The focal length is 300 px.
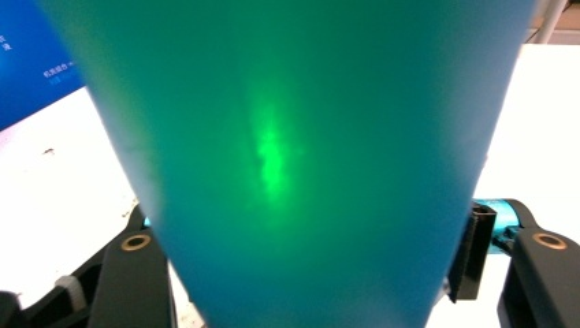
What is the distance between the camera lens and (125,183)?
213mm

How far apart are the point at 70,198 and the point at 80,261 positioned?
62 millimetres

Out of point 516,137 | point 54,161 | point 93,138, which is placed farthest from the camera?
point 93,138

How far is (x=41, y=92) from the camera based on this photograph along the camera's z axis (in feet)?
1.045

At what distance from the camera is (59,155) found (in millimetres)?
250

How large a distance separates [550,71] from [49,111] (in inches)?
19.44

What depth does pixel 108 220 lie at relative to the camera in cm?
18.7

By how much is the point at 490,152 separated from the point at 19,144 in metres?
0.387

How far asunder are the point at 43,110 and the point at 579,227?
0.453m

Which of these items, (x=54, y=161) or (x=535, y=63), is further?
(x=535, y=63)

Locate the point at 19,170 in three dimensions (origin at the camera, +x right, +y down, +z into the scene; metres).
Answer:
(-0.218, 0.005, 0.239)

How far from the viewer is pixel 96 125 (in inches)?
11.09

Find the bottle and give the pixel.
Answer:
(286, 170)

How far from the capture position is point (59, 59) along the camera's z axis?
1.073 feet

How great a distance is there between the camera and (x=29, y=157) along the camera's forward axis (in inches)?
9.88

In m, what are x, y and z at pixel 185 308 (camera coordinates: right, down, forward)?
(-0.047, 0.065, 0.133)

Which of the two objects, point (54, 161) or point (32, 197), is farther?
point (54, 161)

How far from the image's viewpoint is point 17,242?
7.15 inches
